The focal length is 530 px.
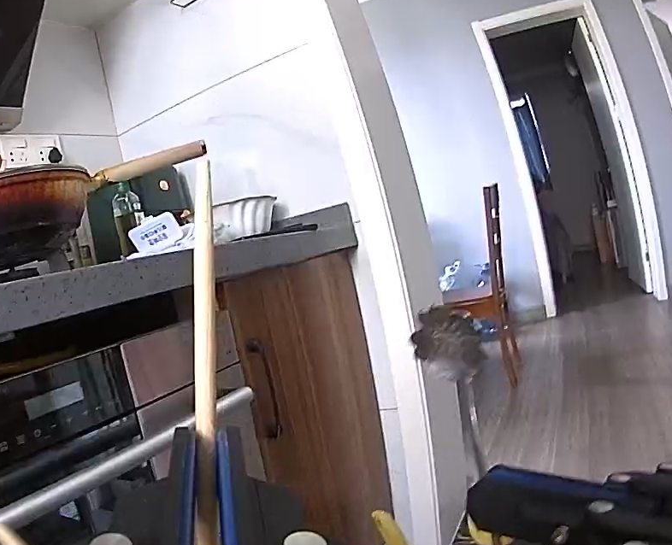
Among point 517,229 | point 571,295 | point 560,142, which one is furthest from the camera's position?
point 560,142

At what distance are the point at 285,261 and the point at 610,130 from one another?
365.7cm

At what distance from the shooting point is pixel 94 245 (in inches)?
43.52

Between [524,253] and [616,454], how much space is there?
222.1 centimetres

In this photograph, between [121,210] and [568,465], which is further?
[568,465]

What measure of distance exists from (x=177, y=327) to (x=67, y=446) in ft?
0.69

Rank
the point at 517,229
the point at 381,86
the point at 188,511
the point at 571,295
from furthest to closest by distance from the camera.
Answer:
the point at 571,295
the point at 517,229
the point at 381,86
the point at 188,511

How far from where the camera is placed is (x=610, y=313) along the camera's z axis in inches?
125.01

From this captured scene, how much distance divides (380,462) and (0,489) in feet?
2.86

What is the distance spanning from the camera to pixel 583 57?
3.61 m

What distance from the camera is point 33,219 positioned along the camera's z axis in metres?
0.65

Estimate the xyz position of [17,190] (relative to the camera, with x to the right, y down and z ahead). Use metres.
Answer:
(-0.427, -0.122, 0.620)

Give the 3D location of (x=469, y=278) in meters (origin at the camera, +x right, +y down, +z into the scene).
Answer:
(0.882, 0.030, 3.380)

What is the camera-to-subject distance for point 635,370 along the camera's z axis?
2081 mm

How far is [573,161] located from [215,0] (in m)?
4.20

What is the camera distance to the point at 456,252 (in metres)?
3.65

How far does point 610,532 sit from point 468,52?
3749mm

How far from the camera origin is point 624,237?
3949 millimetres

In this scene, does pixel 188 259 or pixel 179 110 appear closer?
pixel 188 259

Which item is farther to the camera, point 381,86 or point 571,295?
point 571,295

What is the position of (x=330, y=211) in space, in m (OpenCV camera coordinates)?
(-0.009, -0.126, 1.091)

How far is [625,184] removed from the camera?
3.51 m

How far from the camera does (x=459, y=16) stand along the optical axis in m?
3.37
